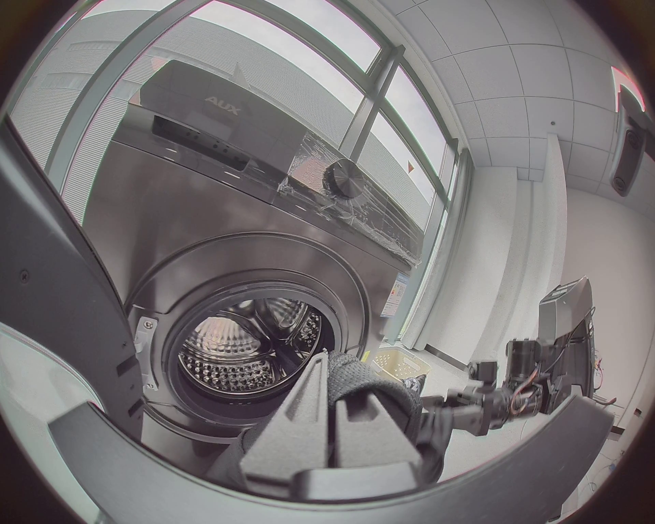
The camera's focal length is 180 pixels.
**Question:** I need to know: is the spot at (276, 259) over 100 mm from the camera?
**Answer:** Yes

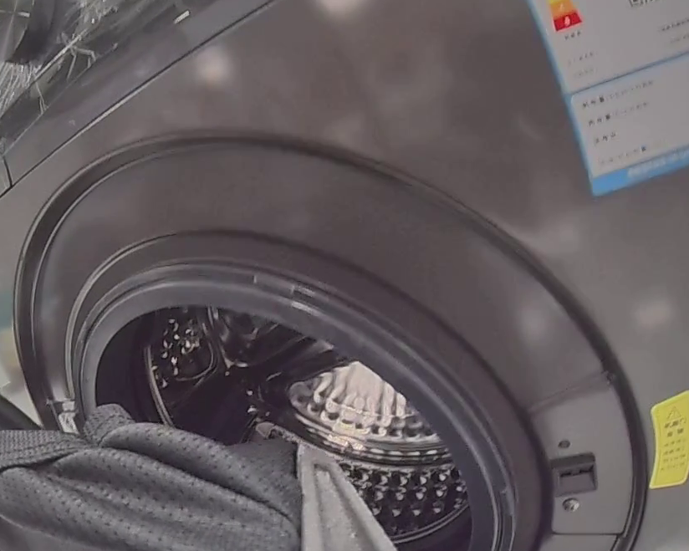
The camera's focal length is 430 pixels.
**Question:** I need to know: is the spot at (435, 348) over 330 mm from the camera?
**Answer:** No

